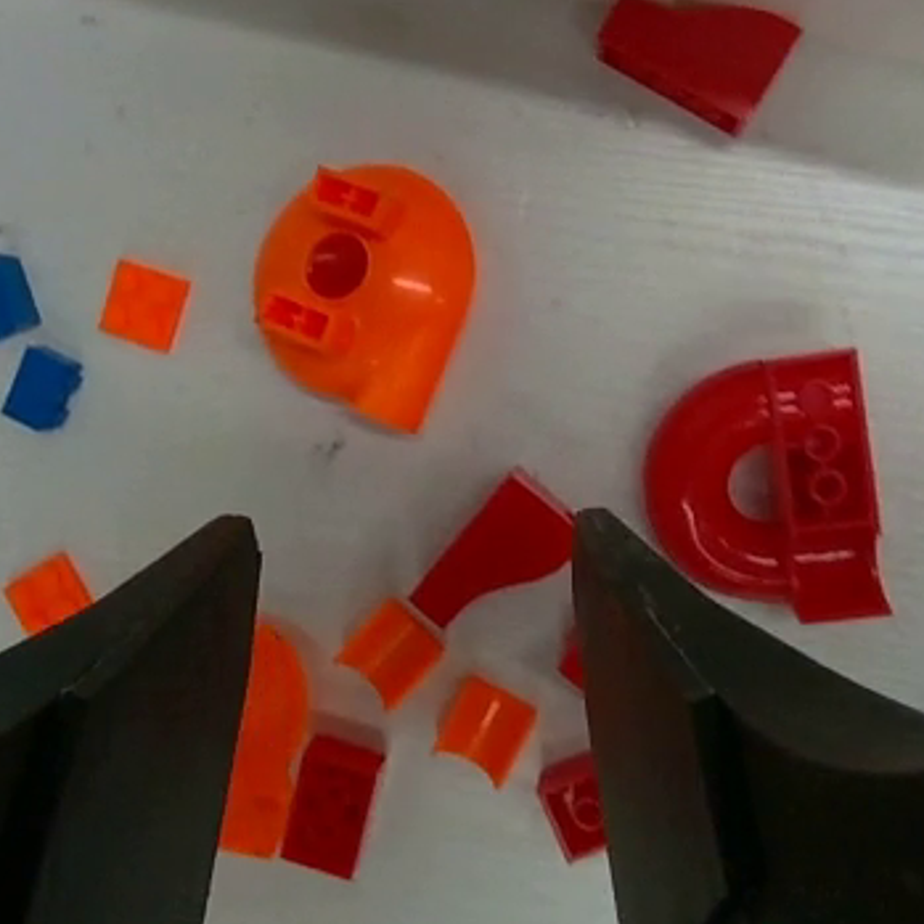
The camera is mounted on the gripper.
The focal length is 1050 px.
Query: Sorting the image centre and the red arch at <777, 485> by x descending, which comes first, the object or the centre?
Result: the object
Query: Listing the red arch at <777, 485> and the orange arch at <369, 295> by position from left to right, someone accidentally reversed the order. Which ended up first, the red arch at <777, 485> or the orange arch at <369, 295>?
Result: the red arch
